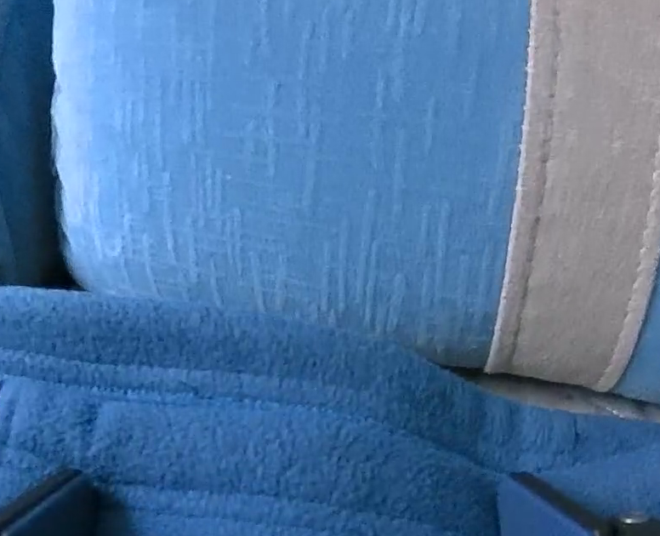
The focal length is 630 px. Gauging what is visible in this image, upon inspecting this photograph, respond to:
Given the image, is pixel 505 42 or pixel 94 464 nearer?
pixel 94 464

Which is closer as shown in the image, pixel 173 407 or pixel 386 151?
pixel 173 407

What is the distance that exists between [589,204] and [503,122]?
0.033 metres

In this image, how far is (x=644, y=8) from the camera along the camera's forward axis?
0.474ft

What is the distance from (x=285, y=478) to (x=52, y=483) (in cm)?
4.6

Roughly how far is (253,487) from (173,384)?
0.103 feet

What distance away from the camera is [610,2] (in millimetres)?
146

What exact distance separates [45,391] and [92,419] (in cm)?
1.4

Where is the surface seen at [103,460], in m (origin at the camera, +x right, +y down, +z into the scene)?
(-0.048, 0.040, 0.122)

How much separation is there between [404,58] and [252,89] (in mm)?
44

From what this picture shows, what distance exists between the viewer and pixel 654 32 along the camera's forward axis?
0.479 ft

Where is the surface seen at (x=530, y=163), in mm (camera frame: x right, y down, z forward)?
(55, -29, 166)

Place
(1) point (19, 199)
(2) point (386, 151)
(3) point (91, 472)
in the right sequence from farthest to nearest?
(1) point (19, 199) → (2) point (386, 151) → (3) point (91, 472)

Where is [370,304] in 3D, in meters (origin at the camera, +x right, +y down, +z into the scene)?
(0.012, 0.011, 0.193)

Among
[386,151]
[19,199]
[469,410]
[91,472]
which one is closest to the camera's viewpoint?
[91,472]

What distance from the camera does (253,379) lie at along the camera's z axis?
138 mm

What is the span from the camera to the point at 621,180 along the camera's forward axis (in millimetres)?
162

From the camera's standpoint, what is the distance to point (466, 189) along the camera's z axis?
0.571ft

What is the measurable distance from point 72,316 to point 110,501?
0.148 ft

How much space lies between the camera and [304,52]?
16.9 cm

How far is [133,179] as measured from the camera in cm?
19.4

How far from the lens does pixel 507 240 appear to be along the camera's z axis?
0.176 metres

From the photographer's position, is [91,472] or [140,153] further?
[140,153]
